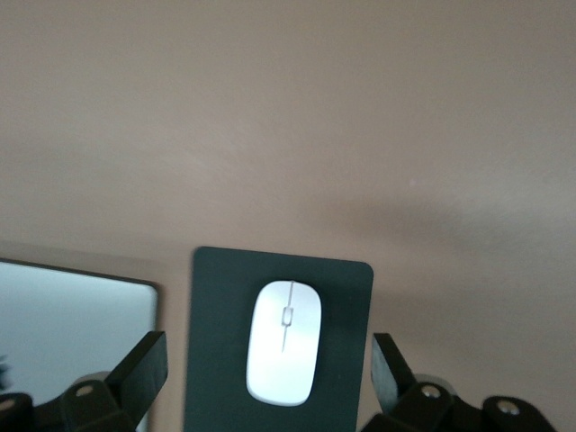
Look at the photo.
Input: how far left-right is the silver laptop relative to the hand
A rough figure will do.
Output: left 0.19 meters
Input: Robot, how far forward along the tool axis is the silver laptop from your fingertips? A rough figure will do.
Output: 0.15 meters
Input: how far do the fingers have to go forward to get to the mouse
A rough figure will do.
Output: 0.13 meters
